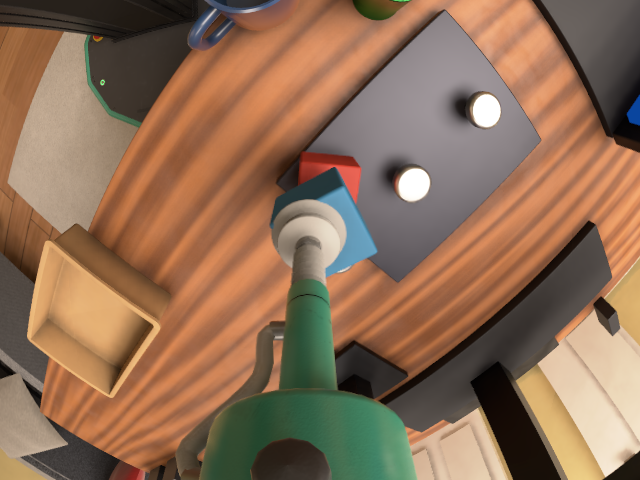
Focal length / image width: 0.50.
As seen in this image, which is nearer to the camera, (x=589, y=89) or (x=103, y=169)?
(x=589, y=89)

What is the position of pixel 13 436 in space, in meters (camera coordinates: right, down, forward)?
(-1.436, 0.921, 0.797)

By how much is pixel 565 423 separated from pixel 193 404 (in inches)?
81.56

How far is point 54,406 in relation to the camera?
51.7cm

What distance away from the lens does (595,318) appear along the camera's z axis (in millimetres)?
1456

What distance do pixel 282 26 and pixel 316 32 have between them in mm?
32

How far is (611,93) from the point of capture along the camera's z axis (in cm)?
25.8

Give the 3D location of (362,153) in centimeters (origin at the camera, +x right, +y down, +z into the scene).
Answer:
(4.0, -8.1, 29.3)

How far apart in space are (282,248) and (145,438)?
68.7 cm

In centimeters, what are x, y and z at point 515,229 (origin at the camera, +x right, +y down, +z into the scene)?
(24.8, -1.3, 35.5)

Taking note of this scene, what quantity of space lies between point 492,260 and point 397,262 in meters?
0.139

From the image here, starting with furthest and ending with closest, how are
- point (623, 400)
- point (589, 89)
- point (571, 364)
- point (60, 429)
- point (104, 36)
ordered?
point (571, 364) > point (60, 429) > point (623, 400) > point (104, 36) > point (589, 89)

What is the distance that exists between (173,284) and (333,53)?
1.037 ft

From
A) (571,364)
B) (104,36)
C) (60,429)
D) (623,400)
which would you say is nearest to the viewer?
(104,36)

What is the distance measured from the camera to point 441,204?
320 mm

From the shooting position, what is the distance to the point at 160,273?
1.176 feet

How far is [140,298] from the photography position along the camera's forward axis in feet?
1.075

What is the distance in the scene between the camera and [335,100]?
28.3 cm

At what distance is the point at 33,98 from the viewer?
0.925 m

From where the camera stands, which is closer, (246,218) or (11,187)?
(246,218)

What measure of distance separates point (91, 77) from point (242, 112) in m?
0.903

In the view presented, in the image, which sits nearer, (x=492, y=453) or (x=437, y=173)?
(x=437, y=173)

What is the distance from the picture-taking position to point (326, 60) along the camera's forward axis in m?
0.266
